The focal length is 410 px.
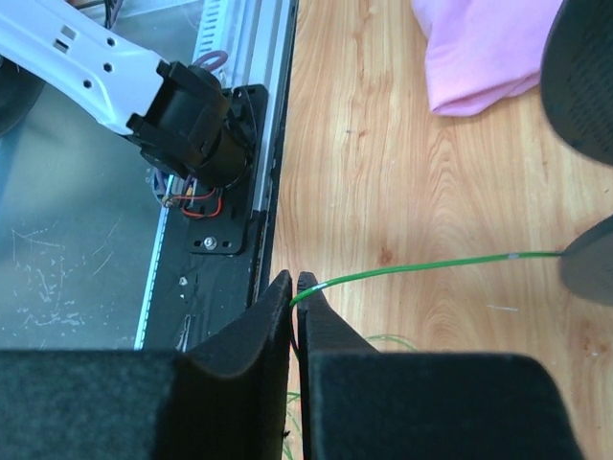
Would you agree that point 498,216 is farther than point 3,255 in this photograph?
No

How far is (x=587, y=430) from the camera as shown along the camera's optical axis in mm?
289

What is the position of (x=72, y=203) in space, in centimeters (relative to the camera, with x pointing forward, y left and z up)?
(54.2, 30.7, 3.5)

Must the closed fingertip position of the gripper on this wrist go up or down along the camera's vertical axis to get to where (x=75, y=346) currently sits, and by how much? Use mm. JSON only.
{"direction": "down", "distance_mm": 115}

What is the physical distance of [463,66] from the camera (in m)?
0.362

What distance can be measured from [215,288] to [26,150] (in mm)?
407

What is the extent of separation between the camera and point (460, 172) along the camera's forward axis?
1.223ft

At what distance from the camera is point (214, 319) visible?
0.422 meters

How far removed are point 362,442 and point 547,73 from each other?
130mm

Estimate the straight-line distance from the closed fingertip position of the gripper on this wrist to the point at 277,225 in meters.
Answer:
0.281

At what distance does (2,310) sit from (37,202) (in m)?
0.147

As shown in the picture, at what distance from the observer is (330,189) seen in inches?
16.37

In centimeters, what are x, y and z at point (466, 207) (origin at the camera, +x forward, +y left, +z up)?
(36.2, -14.2, 2.0)

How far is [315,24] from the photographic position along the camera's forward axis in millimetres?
482

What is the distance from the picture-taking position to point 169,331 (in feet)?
1.422

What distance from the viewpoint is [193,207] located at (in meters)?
0.457

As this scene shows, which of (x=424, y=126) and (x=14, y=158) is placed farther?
(x=14, y=158)

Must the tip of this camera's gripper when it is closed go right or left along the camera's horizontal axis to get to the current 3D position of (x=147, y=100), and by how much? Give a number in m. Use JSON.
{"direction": "left", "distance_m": 0.116}

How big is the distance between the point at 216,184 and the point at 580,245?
37.4cm

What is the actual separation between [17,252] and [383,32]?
541mm

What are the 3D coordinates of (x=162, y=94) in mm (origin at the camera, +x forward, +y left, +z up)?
(319, 112, 105)

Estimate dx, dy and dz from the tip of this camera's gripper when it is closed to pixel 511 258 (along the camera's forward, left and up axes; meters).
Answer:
(0.187, -0.173, -0.005)

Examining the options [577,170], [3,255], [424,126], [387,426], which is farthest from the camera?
[3,255]

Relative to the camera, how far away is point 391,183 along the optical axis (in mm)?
394

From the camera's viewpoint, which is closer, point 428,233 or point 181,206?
point 428,233

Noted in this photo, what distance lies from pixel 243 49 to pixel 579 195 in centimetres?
40.2

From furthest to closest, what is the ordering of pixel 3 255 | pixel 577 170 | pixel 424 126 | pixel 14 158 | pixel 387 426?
pixel 14 158 → pixel 3 255 → pixel 424 126 → pixel 577 170 → pixel 387 426
